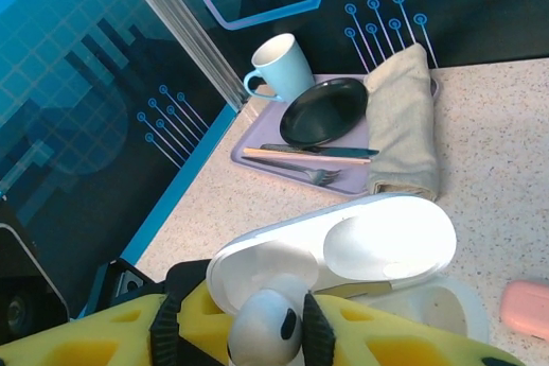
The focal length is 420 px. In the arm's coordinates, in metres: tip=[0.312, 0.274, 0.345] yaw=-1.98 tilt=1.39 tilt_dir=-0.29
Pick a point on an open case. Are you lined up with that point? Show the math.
Open case: pixel (386, 242)
Spot straight below the gripper: (239, 315)
Error right in the picture ≈ 0.035 m
Error up in the picture ≈ 0.013 m
Picture right, in the arm's axes = (cos(yaw), sin(yaw)) = (cos(-1.98), sin(-1.98)) = (-0.398, -0.917)
Picture up, in the arm's axes = (-sin(yaw), cos(yaw)) = (0.917, -0.398)
Move = error right * picture right + error up * picture up = 0.035 * (-0.398, -0.917) + 0.013 * (0.917, -0.398) = (-0.002, -0.037) m
Goal = tip + move = (0.312, 0.274) + (-0.002, -0.037) = (0.310, 0.237) m
Distance to move = sqrt((-0.002)^2 + (-0.037)^2) = 0.037 m
Lined up (within 0.02 m)? 0.037 >= 0.02, so no
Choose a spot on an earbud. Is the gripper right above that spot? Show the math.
Earbud: pixel (266, 328)
Spot straight below the gripper: (239, 315)
Error right in the picture ≈ 0.006 m
Error up in the picture ≈ -0.004 m
Picture right, in the arm's axes = (cos(yaw), sin(yaw)) = (cos(-1.98), sin(-1.98)) = (-0.398, -0.917)
Picture up, in the arm's axes = (-sin(yaw), cos(yaw)) = (0.917, -0.398)
Move = error right * picture right + error up * picture up = 0.006 * (-0.398, -0.917) + (-0.004) * (0.917, -0.398) = (-0.006, -0.004) m
Goal = tip + move = (0.312, 0.274) + (-0.006, -0.004) = (0.306, 0.270) m
Distance to move = sqrt((-0.006)^2 + (-0.004)^2) = 0.007 m
Lined up (within 0.02 m)? 0.007 < 0.02, so yes
